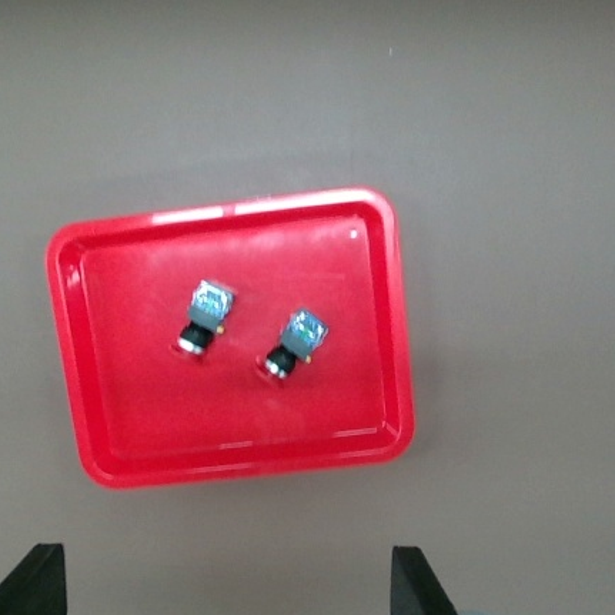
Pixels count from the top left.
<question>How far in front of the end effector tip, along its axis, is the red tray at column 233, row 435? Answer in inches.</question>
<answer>It's 15.7 in.</answer>
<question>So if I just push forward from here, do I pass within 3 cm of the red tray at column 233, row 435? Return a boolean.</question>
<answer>false</answer>
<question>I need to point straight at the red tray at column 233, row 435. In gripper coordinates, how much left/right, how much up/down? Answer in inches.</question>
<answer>Move 0.9 in to the left and 2.4 in down.</answer>
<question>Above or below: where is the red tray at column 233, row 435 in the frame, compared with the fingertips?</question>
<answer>In the frame, the red tray at column 233, row 435 is above the fingertips.</answer>
